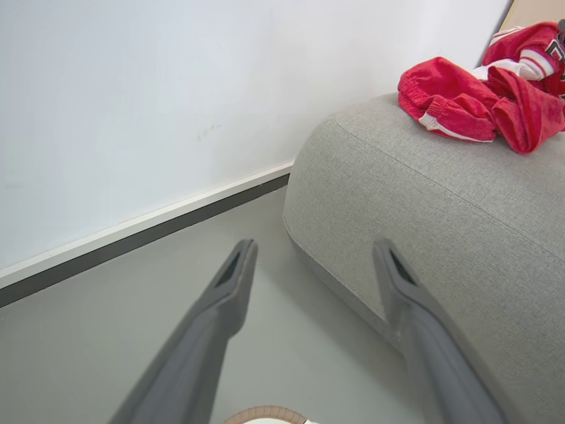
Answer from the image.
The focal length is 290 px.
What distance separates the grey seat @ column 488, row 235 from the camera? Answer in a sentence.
The camera is 11.4 inches from the grey seat @ column 488, row 235.
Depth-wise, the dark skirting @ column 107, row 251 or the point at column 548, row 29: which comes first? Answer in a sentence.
The point at column 548, row 29 is closer.
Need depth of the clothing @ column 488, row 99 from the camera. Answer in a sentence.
Its depth is about 13.6 inches.
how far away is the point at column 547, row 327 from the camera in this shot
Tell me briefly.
Approximately 10.1 inches.
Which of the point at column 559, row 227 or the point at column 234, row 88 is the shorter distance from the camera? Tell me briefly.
Should be the point at column 559, row 227.
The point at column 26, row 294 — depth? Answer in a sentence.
The point at column 26, row 294 sits about 19.4 inches away.
